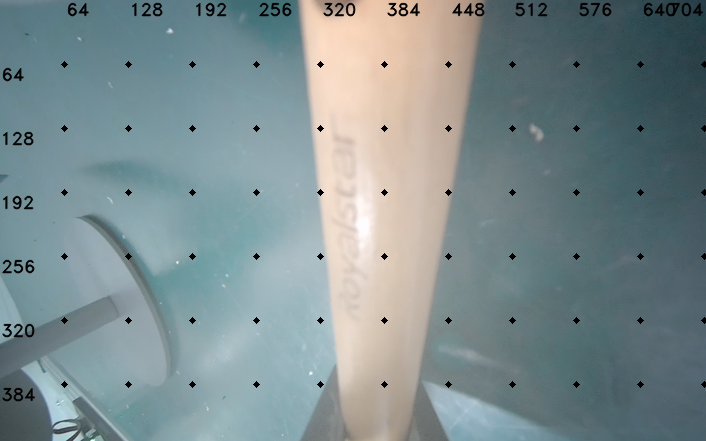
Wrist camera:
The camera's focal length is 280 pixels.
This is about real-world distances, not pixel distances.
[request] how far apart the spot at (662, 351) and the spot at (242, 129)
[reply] 136mm
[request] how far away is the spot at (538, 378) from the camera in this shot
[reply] 74mm
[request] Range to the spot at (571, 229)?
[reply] 60mm
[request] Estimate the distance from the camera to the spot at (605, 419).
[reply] 67mm
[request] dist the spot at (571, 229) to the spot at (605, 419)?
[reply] 49mm
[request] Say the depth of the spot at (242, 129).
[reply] 108mm
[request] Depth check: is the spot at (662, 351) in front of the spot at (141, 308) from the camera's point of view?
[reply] yes
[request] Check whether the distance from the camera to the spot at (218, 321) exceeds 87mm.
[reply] yes
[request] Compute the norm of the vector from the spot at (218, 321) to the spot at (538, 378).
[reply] 157mm
